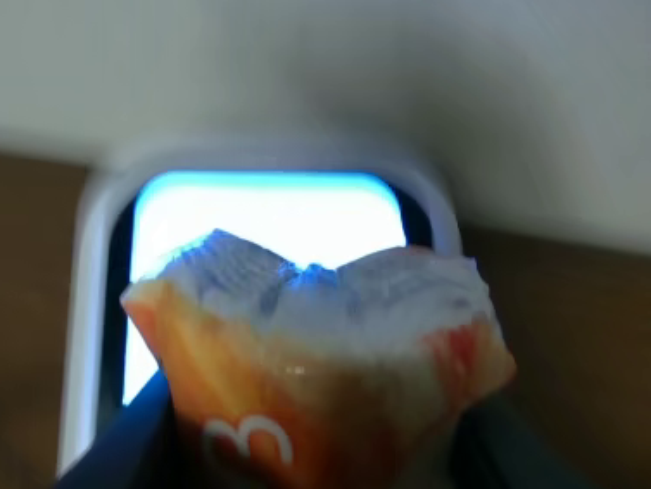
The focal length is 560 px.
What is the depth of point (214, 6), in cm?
15.8
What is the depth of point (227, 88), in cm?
18.2
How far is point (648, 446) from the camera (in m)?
0.191
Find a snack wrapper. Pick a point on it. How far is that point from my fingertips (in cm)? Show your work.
Where the fingertips would meet: pixel (299, 397), depth ≈ 9.5 cm
Snack wrapper: pixel (330, 363), depth ≈ 6.6 cm
Ahead = object depth - fingertip depth = 6.6 - 9.5 = -2.9 cm
Right of the fingertips ≈ 0.4 cm
Down from the fingertips ≈ -1.5 cm
Straight-line distance = sqrt(ahead^2 + right^2 + down^2) = sqrt((-2.9)^2 + 0.4^2 + (-1.5)^2) = 3.3 cm
